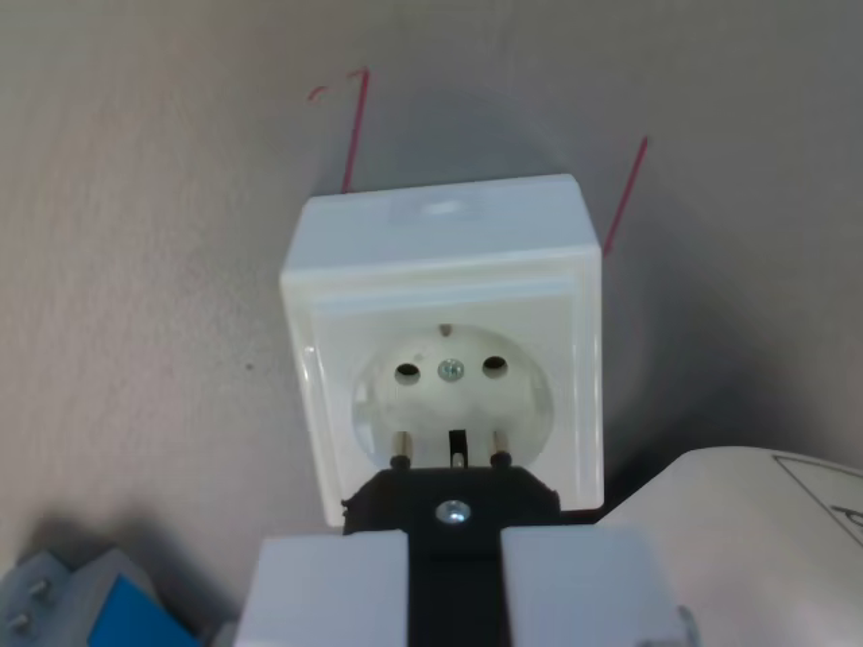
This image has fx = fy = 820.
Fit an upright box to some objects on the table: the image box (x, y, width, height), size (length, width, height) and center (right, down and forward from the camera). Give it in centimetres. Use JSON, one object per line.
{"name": "white plastic object", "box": [280, 175, 323, 351], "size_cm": [5.9, 5.8, 5.2], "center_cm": [0.4, 0.3, 18.3]}

